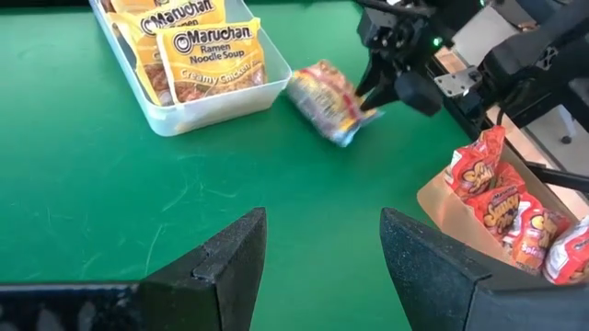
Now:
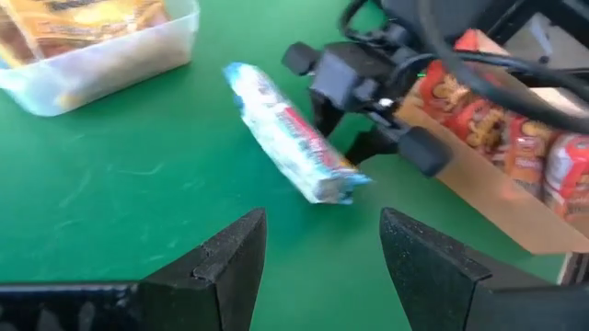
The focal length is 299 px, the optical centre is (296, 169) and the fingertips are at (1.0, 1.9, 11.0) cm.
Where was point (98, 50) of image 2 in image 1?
[215, 98]
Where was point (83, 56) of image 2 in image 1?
[204, 102]
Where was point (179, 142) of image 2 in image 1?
[254, 173]
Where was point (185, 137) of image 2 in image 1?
[259, 170]
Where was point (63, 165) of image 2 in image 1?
[170, 177]
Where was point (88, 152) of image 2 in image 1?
[189, 170]
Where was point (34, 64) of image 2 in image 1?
[173, 106]
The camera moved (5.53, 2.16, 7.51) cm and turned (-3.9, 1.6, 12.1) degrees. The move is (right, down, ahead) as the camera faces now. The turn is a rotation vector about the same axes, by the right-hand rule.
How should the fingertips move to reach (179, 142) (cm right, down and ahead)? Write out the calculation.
Same point in image 1: (254, 173)
Lens distortion: small
Corrected for the turn = (254, 173) rotated by (3.9, -1.6, -12.1) degrees = (245, 162)
Disparity in x = 245 - 179 = 66 px
Pixels from centre = 245 - 296 = -51 px
Depth = (focal length × move right - pixels from centre × move ahead) / disparity = (299 × 5.53 - (-51) × 7.51) / 66 = (1653.47 - (-383.01)) / 66 = 2036.48 / 66 = 30.9 cm
Right of the camera = (x - centre x) × depth / focal length = (179 - 296) × 30.9 / 299 = -12.1 cm
Down from the camera = (y - centre y) × depth / focal length = (142 - 169) × 30.9 / 299 = -2.8 cm
From the fingertips = (right, down, depth) - fingertips = (-12.1, -2.8, 30.9) - (1.0, 1.9, 11.0) = (-13.1, -4.7, 19.9) cm
If I closed now, would that point be between the fingertips? no
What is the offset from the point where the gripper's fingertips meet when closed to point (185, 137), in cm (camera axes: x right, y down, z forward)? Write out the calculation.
Same point in image 1: (259, 170)
Lens distortion: small
Corrected for the turn = (259, 170) rotated by (3.9, -1.6, -12.1) degrees = (249, 158)
Disparity in x = 249 - 185 = 64 px
Pixels from centre = 249 - 296 = -47 px
Depth = (focal length × move right - pixels from centre × move ahead) / disparity = (299 × 5.53 - (-47) × 7.51) / 64 = (1653.47 - (-352.97)) / 64 = 2006.44 / 64 = 31.4 cm
Right of the camera = (x - centre x) × depth / focal length = (185 - 296) × 31.4 / 299 = -11.7 cm
Down from the camera = (y - centre y) × depth / focal length = (137 - 169) × 31.4 / 299 = -3.4 cm
From the fingertips = (right, down, depth) - fingertips = (-11.7, -3.4, 31.4) - (1.0, 1.9, 11.0) = (-12.7, -5.3, 20.4) cm
If I closed now, would that point be between the fingertips? no
